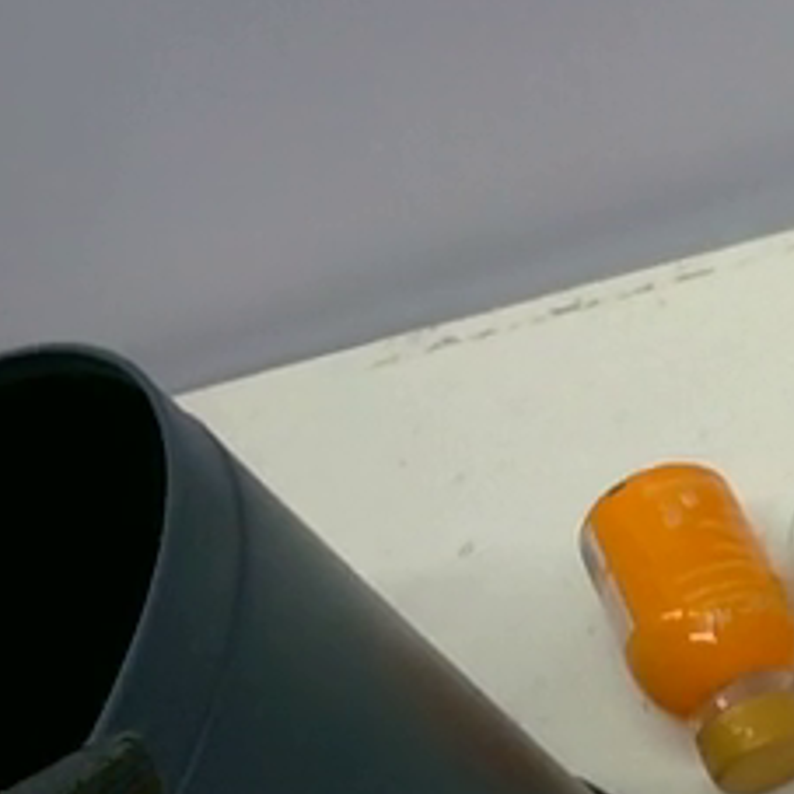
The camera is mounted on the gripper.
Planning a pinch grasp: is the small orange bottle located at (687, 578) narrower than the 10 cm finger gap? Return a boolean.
True

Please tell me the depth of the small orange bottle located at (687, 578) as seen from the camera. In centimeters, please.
48 cm.

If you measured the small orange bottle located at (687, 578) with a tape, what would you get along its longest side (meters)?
0.12 m.

